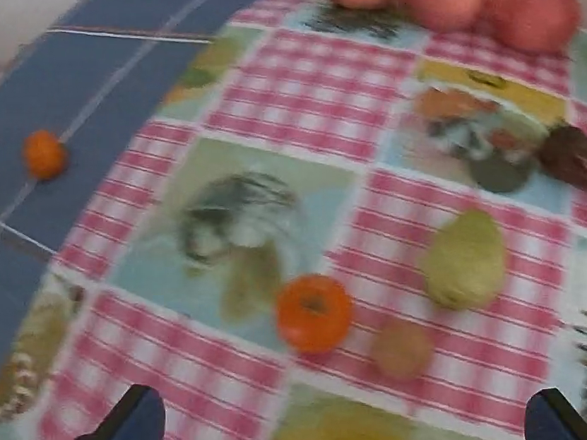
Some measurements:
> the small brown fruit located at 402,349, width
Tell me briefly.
Approximately 2.7 cm.
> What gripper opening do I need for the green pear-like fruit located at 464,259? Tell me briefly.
About 4.2 cm across.
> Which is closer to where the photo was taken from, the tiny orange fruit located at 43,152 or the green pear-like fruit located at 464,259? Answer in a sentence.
The green pear-like fruit is the nearer one.
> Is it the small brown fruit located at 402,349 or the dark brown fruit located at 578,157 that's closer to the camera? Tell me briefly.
Going with the small brown fruit.
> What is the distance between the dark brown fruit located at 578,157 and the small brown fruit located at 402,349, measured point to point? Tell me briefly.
~14.8 cm
